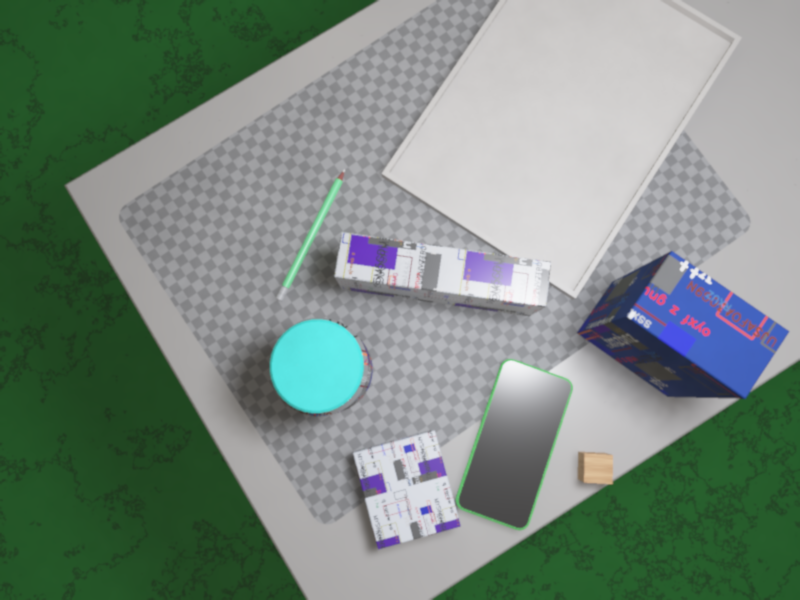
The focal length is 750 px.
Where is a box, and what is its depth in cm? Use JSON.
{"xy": [683, 331], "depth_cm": 53.5}
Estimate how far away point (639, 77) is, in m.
0.72
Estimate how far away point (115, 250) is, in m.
0.70
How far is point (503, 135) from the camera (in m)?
0.71
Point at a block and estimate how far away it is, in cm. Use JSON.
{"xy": [595, 467], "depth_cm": 65.4}
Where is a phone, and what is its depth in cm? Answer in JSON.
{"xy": [514, 444], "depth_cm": 67.2}
